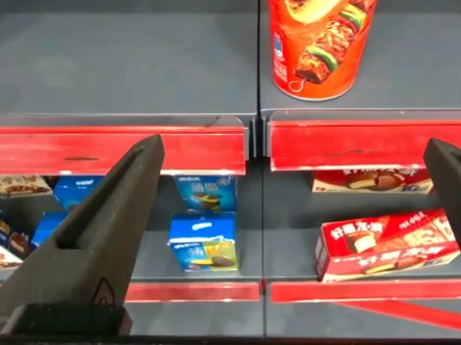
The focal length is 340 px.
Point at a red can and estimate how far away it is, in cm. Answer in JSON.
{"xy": [321, 28], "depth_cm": 21.3}
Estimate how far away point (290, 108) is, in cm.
25.2
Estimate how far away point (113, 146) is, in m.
0.254
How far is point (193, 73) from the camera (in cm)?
29.1
